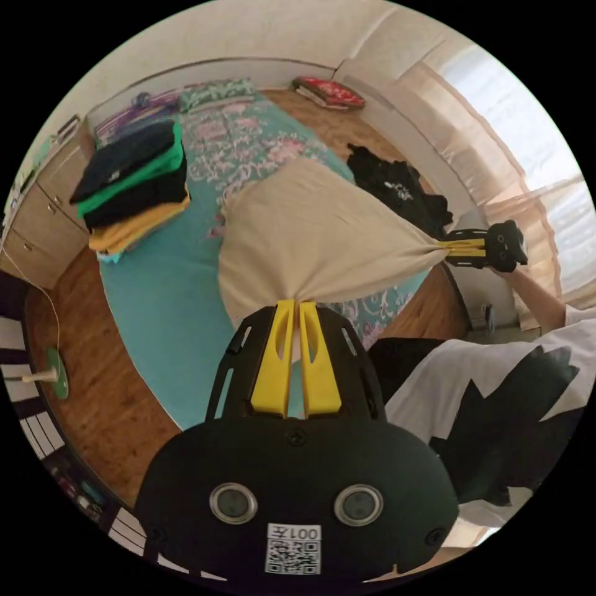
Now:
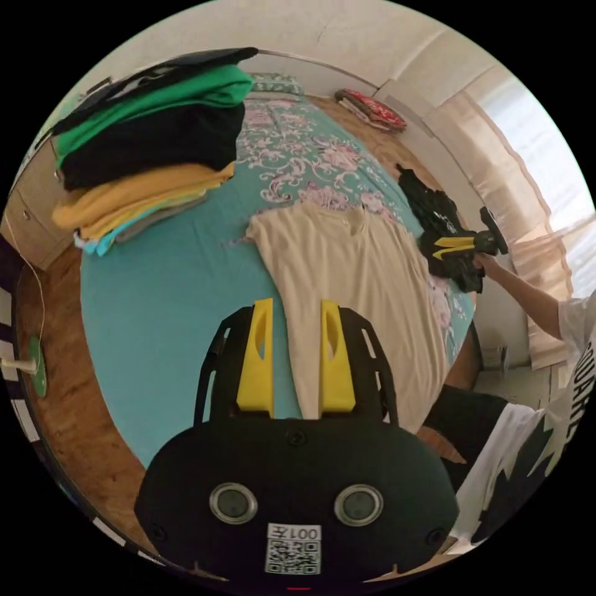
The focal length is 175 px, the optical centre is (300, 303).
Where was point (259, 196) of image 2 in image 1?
[216, 204]
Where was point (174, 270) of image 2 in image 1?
[167, 263]
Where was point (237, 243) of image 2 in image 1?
[206, 240]
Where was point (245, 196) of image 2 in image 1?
[207, 206]
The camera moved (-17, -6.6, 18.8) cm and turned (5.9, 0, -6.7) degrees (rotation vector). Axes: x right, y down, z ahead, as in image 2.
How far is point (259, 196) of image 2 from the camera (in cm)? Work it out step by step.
Match in image 1: (216, 204)
Lens distortion: too large to triangulate
Estimated depth ≈ 42.1 cm
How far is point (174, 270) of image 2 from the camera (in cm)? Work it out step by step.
Match in image 1: (167, 263)
Lens distortion: too large to triangulate
Estimated depth ≈ 31.2 cm
